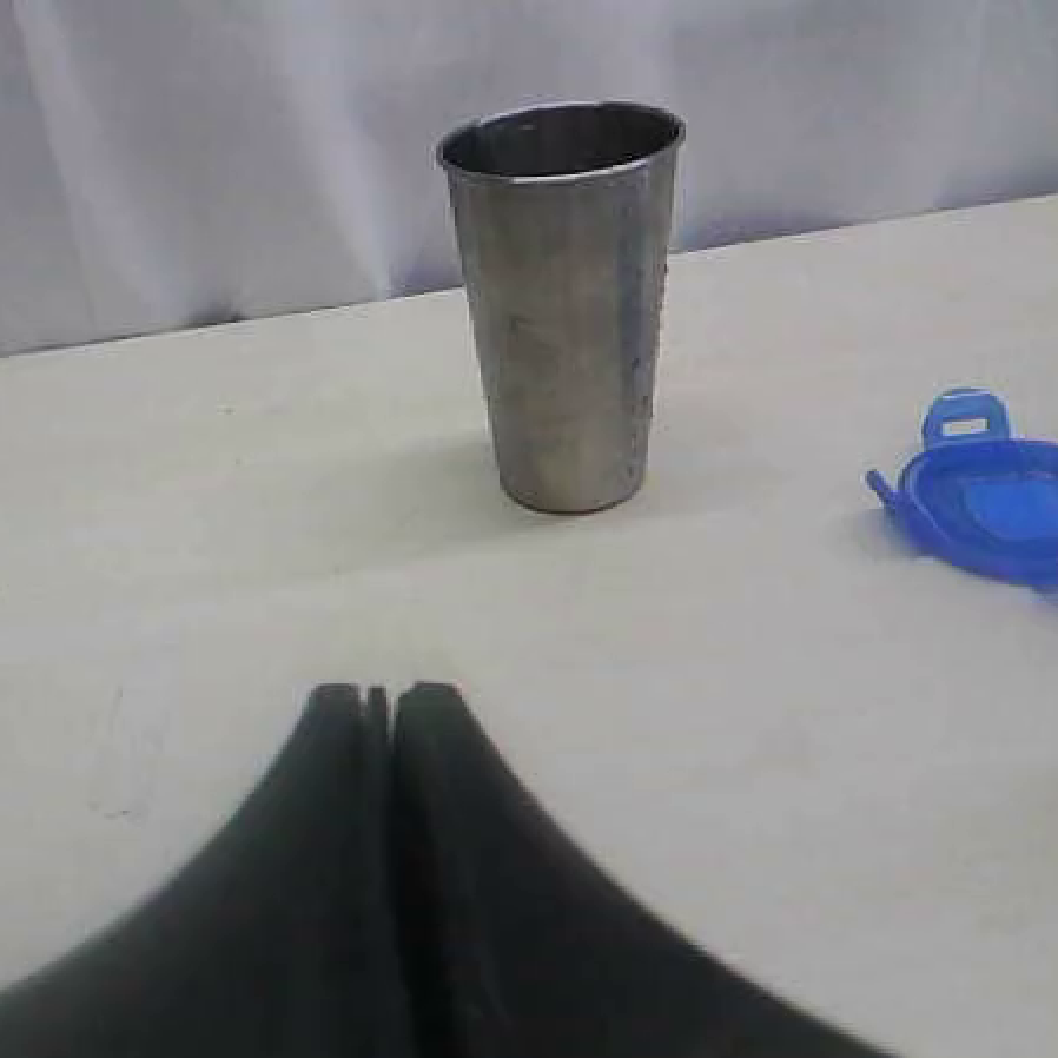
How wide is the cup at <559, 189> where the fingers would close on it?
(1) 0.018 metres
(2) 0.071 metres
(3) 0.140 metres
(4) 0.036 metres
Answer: (2)
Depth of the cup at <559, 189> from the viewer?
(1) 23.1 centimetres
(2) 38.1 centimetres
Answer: (2)
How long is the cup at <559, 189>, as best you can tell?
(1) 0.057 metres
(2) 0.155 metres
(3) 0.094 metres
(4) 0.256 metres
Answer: (2)
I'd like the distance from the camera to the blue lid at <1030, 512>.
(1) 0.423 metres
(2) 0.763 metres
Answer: (1)
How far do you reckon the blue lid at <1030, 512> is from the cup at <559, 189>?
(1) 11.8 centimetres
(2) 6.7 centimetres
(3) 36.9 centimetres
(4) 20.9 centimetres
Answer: (4)
